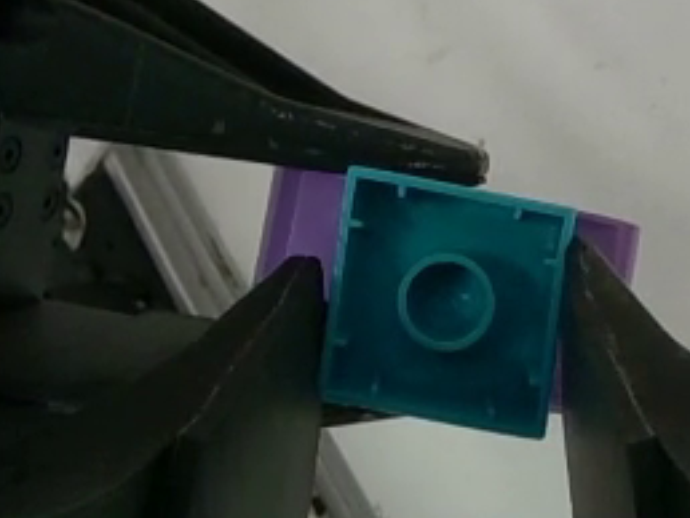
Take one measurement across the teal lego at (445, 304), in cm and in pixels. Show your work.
Physical size ~ 3.2 cm
Endpoints: (427, 420), (465, 188)
Size in pixels = sqrt((465 - 427)**2 + (420 - 188)**2) = 235 px
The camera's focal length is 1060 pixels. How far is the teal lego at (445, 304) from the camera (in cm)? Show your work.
Depth = focal length * physical size / size in pixels = 1060 * 3.2 / 235 = 14.4 cm
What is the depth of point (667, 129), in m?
0.40
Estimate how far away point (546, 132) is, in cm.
43.0
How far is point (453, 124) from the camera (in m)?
0.46
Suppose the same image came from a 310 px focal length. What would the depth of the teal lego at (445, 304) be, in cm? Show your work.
Depth = focal length * physical size / size in pixels = 310 * 3.2 / 235 = 4.2 cm
